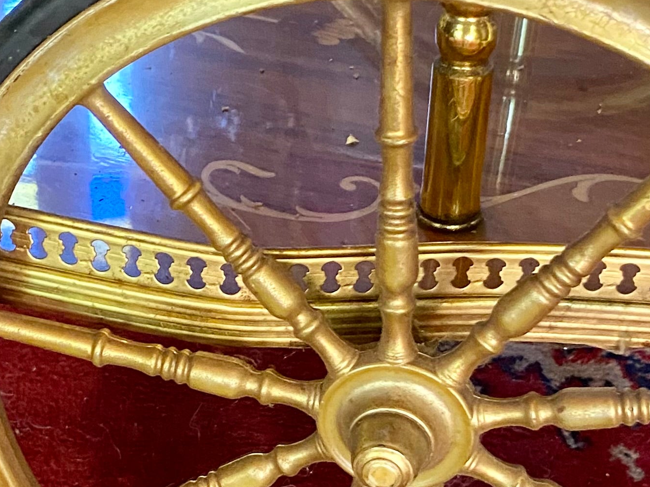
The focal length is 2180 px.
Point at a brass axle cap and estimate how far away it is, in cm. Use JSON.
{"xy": [397, 425], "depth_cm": 64.4}
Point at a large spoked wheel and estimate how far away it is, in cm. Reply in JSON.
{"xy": [426, 382], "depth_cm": 63.9}
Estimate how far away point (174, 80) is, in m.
0.802
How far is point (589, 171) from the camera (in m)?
0.753
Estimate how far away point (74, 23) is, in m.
0.595
